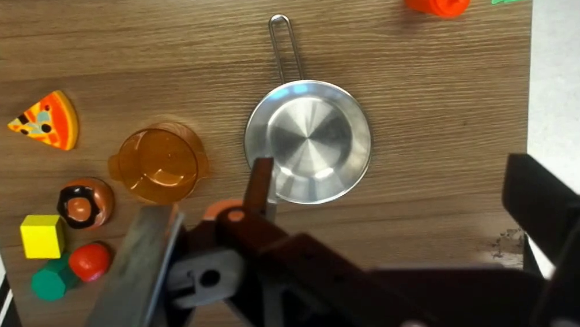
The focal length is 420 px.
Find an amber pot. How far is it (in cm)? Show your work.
Location: (159, 161)
Edges: (126, 140), (191, 193)
Size in pixels = sqrt((191 - 126)**2 + (193 - 140)**2) = 84 px
True size ~ 8.8 cm
Distance = focal length * true size / size in pixels = 420 * 8.8 / 84 = 44.0 cm
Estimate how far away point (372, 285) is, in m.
0.08
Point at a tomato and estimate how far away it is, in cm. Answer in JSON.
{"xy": [90, 260], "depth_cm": 47.8}
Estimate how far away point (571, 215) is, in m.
0.12
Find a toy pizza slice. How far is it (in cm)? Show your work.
Location: (51, 120)
Edges: (33, 105), (66, 151)
Size in pixels = sqrt((66 - 33)**2 + (151 - 105)**2) = 57 px
True size ~ 5.8 cm
Distance = focal length * true size / size in pixels = 420 * 5.8 / 57 = 42.7 cm
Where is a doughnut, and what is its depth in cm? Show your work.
Location: (100, 200)
Edges: (86, 178), (86, 229)
Size in pixels = 229 - 178 = 51 px
True size ~ 5.8 cm
Distance = focal length * true size / size in pixels = 420 * 5.8 / 51 = 47.8 cm
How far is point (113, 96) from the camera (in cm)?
45.9
